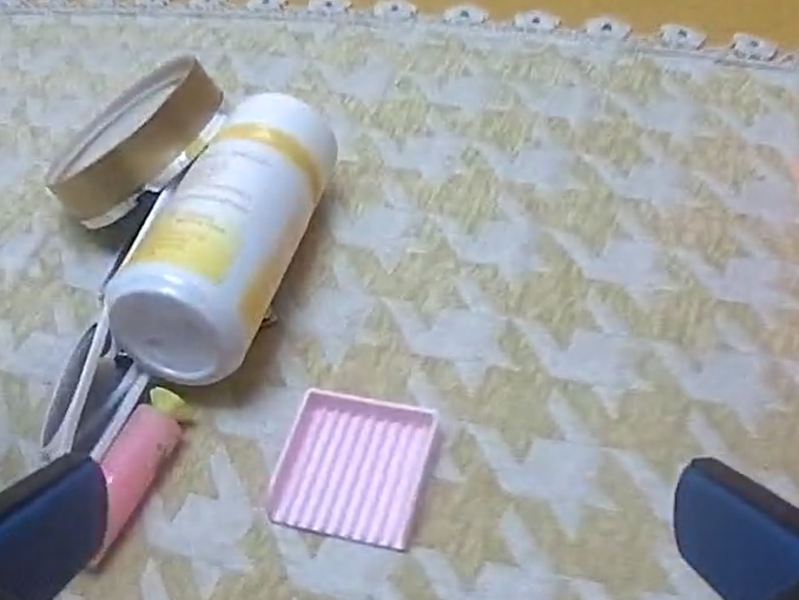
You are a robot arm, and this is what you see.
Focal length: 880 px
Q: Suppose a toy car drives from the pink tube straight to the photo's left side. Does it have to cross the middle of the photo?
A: no
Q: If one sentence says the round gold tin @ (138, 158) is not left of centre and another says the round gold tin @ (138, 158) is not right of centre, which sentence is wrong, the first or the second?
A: the first
